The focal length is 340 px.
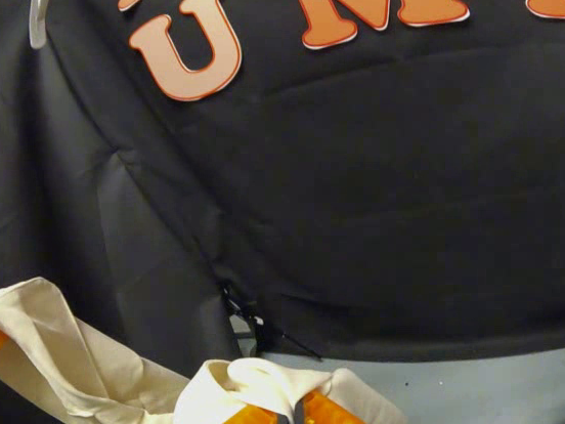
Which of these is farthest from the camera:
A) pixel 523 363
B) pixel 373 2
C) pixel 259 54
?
pixel 523 363

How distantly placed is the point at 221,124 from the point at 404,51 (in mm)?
488

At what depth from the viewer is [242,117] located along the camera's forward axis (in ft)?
2.564

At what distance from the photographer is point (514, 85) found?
1.718 ft

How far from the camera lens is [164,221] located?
943mm

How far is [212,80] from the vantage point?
2.436ft

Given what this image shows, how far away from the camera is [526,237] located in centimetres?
69.1

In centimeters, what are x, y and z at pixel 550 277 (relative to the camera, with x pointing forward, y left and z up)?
(71.4, -79.9, -20.0)

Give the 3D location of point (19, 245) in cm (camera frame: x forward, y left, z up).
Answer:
(68.6, 72.8, -8.7)

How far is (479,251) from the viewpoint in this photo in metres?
0.764

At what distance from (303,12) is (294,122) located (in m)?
0.301

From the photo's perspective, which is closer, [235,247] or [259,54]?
[259,54]

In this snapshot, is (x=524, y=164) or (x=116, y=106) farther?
(x=116, y=106)

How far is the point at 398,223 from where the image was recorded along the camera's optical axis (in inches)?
31.64

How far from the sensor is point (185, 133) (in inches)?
33.71

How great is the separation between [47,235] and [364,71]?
3.077ft

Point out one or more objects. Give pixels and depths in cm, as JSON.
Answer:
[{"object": "grey floor", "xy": [507, 391], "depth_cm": 72.0}]

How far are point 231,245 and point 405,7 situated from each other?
2.933ft
